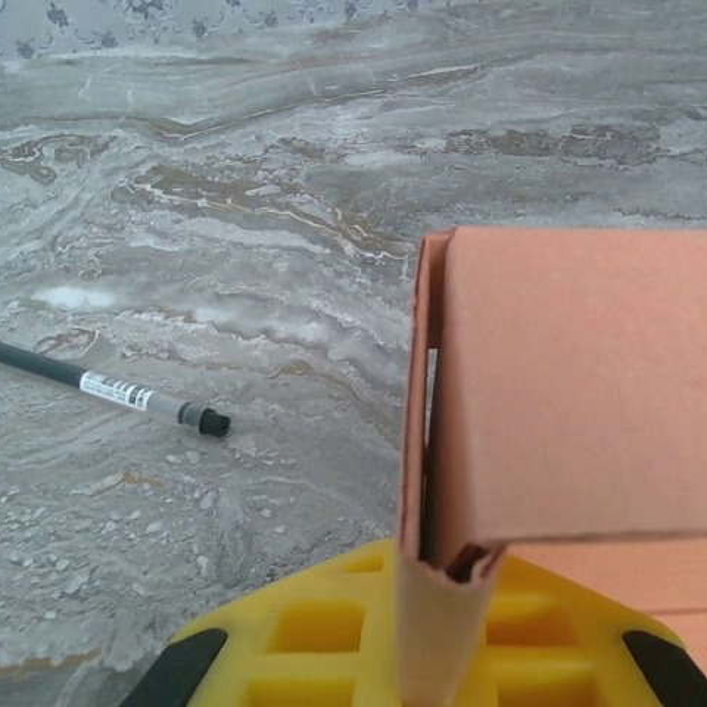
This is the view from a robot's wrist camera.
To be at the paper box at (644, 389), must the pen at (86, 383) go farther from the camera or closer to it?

Closer.

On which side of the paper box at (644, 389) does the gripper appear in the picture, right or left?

Left.

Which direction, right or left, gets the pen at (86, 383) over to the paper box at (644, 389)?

Right.

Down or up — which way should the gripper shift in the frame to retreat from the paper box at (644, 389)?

Down.

